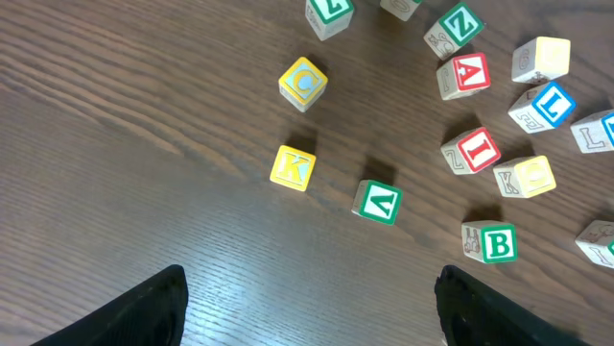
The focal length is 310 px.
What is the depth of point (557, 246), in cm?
29.0
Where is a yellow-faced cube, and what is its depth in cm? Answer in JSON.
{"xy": [295, 162], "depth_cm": 24.8}
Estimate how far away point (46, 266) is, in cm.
26.4
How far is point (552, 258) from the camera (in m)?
0.289
